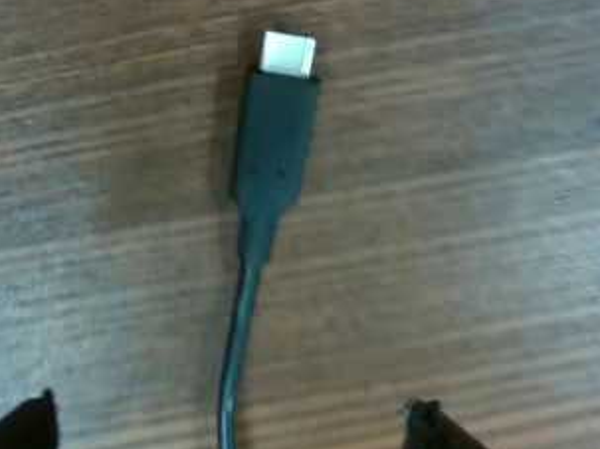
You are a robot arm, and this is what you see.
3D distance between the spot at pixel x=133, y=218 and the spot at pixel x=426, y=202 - 5 cm
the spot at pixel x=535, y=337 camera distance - 14 cm
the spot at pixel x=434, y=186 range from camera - 12 cm
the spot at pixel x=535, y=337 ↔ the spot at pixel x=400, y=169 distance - 5 cm
